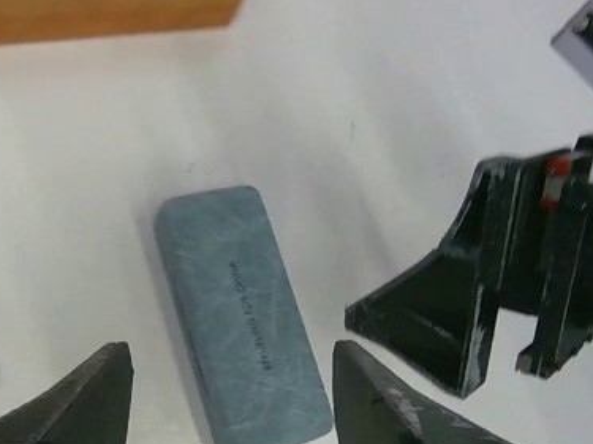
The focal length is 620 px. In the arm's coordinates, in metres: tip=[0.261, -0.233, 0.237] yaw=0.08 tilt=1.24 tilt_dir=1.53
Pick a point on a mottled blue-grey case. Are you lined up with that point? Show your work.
Mottled blue-grey case: pixel (245, 332)
Spot straight below the gripper: (101, 433)
Error right in the picture ≈ 0.074 m
Error up in the picture ≈ 0.055 m
Picture right, in the arm's axes = (cos(yaw), sin(yaw)) = (cos(0.08), sin(0.08)) = (0.997, 0.080)
Picture up, in the arm's axes = (-sin(yaw), cos(yaw)) = (-0.080, 0.997)
Move = error right * picture right + error up * picture up = 0.074 * (0.997, 0.080) + 0.055 * (-0.080, 0.997) = (0.069, 0.061) m
Goal = tip + move = (0.261, -0.233) + (0.069, 0.061) = (0.330, -0.172) m
Distance to move = sqrt(0.069^2 + 0.061^2) = 0.092 m
Lined up (within 0.02 m)? 0.092 >= 0.02, so no
